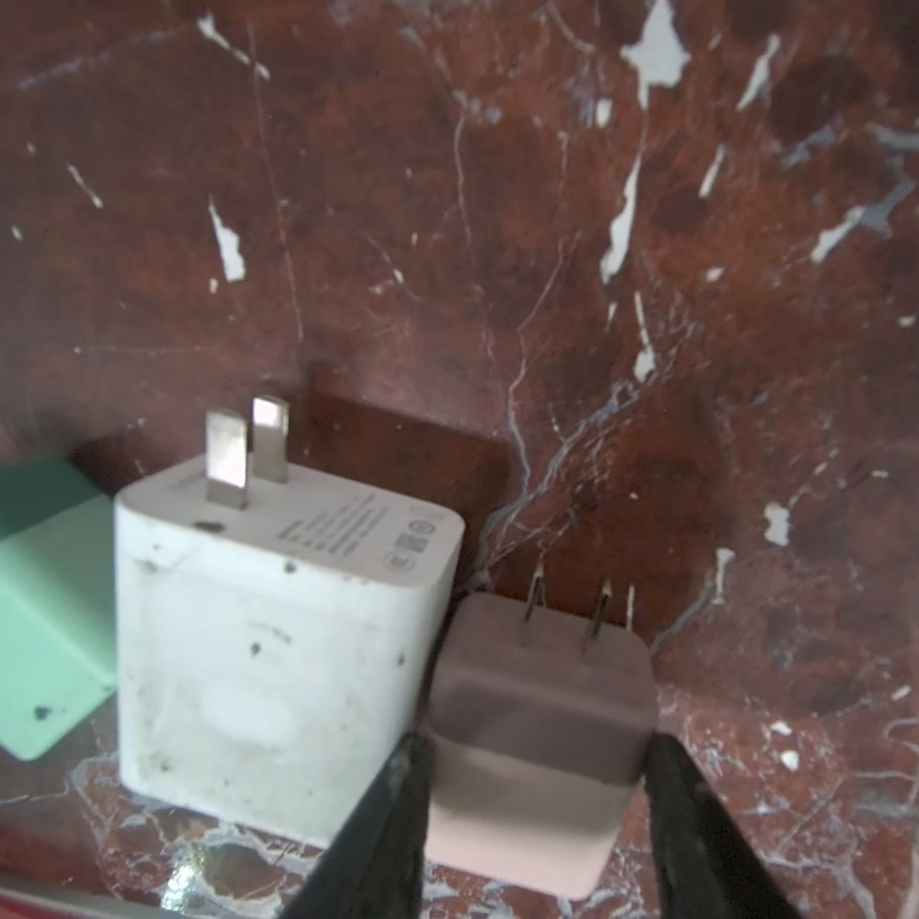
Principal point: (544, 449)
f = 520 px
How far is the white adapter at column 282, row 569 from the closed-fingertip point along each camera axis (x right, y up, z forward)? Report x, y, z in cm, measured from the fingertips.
(-3.8, 3.5, -1.4)
